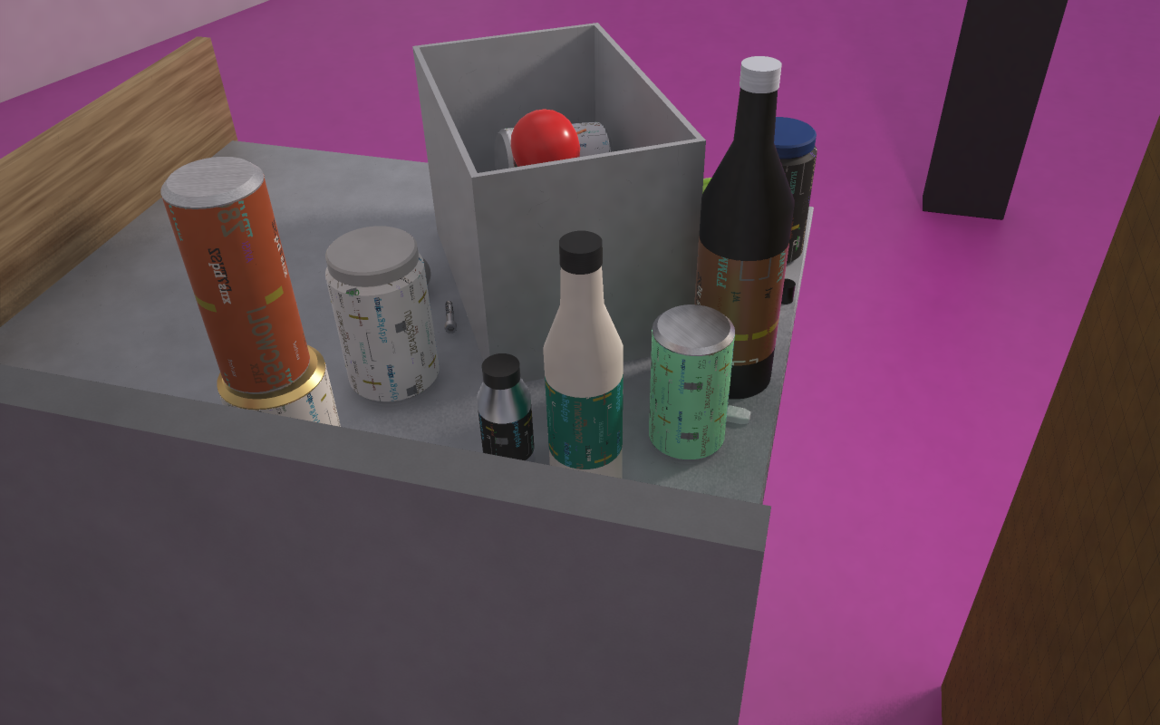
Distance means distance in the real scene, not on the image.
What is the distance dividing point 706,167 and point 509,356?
2511 mm

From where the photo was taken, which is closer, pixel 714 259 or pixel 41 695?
pixel 41 695

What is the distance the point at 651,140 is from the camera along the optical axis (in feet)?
3.000

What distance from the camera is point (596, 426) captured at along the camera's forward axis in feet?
2.382

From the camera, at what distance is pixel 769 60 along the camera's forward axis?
2.364 feet

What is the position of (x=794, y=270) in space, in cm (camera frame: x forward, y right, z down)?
(103.8, 23.3, -10.0)

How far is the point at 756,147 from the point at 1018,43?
2168mm

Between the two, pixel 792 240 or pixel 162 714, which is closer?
pixel 162 714

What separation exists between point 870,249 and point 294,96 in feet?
7.401

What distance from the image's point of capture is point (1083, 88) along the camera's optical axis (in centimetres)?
356.7

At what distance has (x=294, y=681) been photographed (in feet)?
1.441

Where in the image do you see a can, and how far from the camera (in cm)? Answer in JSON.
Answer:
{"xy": [690, 381], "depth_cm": 75.4}

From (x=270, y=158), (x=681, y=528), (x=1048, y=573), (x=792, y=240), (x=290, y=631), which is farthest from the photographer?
(x=270, y=158)

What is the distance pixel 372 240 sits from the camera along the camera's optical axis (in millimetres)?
831

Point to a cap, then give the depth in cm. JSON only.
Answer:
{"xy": [787, 291], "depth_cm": 97.9}

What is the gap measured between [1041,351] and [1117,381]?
1.487 m

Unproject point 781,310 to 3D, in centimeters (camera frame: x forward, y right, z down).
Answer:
(98.1, 20.8, -5.4)

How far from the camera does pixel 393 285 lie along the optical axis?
2.644 ft

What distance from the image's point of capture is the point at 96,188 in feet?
3.569
